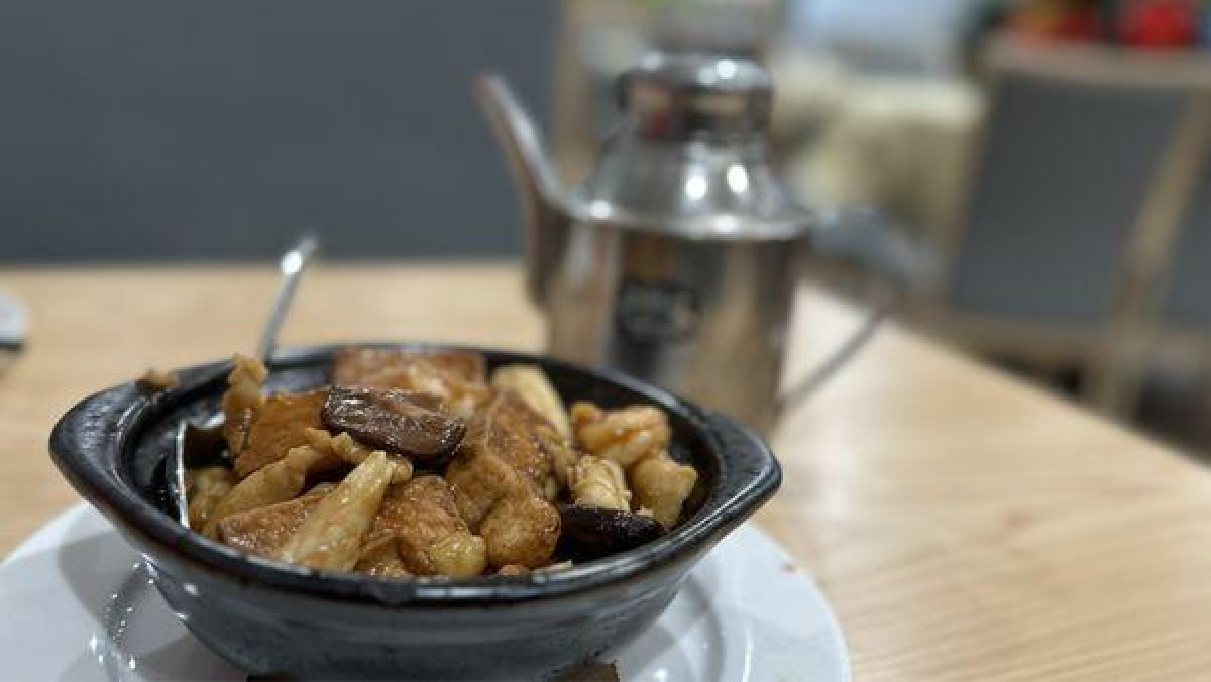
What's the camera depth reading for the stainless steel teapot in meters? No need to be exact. 0.66
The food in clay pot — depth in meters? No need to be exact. 0.52
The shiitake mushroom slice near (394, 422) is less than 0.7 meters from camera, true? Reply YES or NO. YES
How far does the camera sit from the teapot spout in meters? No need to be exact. 0.71
